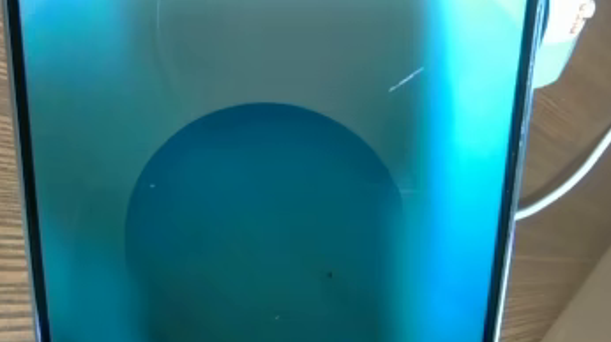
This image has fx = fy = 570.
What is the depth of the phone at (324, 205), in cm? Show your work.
Physical size ≈ 6.7 cm
Opposite edges: (23, 205), (512, 205)
Size in the image = 512 - 23 = 489 px
Distance from the camera = focal length * physical size / size in the image = 570 * 6.7 / 489 = 7.8 cm
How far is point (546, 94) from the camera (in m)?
0.432
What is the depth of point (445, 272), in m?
0.081
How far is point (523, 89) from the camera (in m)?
0.076
